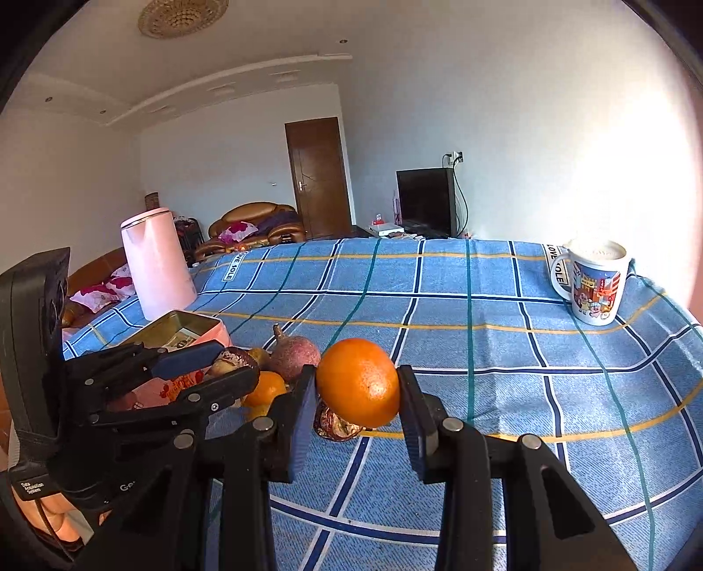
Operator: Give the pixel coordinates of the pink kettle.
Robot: x=156, y=264
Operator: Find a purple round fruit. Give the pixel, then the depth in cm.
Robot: x=293, y=352, 23.8 cm
